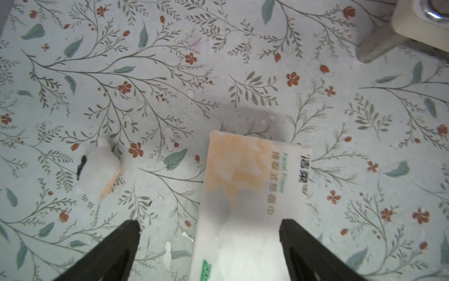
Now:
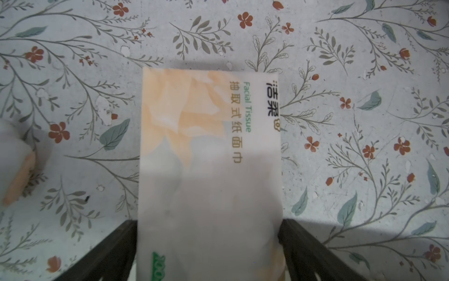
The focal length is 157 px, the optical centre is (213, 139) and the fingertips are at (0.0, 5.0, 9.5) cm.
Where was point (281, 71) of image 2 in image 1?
[317, 129]
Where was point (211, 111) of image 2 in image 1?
[256, 172]
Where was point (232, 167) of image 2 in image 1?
[266, 217]
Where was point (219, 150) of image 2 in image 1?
[258, 202]
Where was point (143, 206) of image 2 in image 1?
[201, 228]
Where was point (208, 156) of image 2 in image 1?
[249, 205]
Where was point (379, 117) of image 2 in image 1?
[403, 185]
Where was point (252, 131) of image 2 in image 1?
[285, 192]
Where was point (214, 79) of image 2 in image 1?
[261, 148]
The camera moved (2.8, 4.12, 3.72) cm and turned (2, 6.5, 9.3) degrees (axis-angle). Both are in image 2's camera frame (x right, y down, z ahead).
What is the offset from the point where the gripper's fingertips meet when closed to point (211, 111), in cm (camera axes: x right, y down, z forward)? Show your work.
Same point in image 1: (256, 172)
Lens distortion: small
Corrected for the turn = (256, 172) rotated by (-2, -6.5, -9.3) degrees = (243, 171)
Parallax in y = 171 - 111 = 60 px
Pixels from centre = 171 - 139 = 32 px
Depth = (focal length * move down - pixels from centre * move ahead) / parallax = (157 * 4.12 - 32 * 3.72) / 60 = (646.84 - 119.04) / 60 = 527.8 / 60 = 8.8 cm
Right of the camera = (x - centre x) * depth / focal length = (211 - 213) * 8.8 / 157 = -0.1 cm
Down from the camera = (y - centre y) * depth / focal length = (111 - 139) * 8.8 / 157 = -1.6 cm
From the fingertips = (right, down, depth) - fingertips = (-0.1, -1.6, 8.8) - (0.0, 5.0, 9.5) = (-0.1, -6.6, -0.7) cm
Between the fingers? no
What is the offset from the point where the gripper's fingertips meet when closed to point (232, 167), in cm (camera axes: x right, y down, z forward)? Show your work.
Same point in image 1: (266, 217)
Lens distortion: small, but non-square pixels can throw off triangulation
Estimated depth: about 9.5 cm
Right of the camera = (x - centre x) * depth / focal length = (232 - 213) * 9.5 / 157 = 1.1 cm
Down from the camera = (y - centre y) * depth / focal length = (167 - 139) * 9.5 / 157 = 1.7 cm
From the fingertips = (right, down, depth) - fingertips = (1.1, 1.7, 9.5) - (0.0, 5.0, 9.5) = (1.1, -3.3, 0.0) cm
Between the fingers? no
